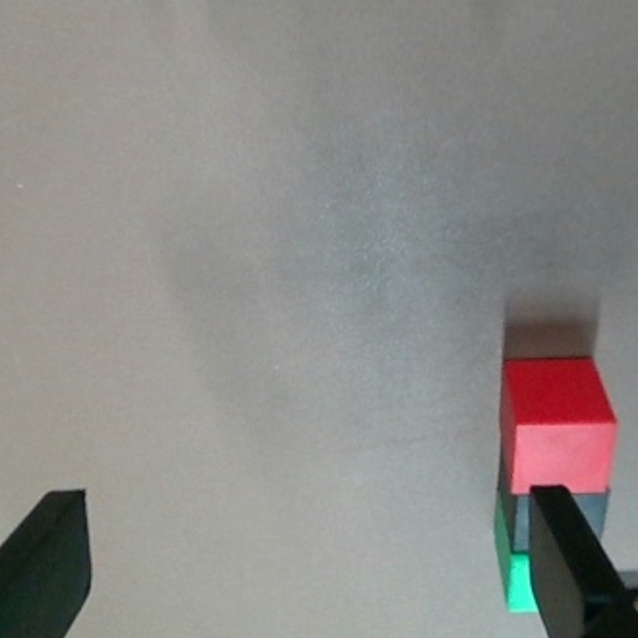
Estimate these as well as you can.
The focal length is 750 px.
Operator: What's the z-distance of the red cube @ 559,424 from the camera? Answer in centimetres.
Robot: 25.7 centimetres
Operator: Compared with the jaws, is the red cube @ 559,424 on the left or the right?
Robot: Right
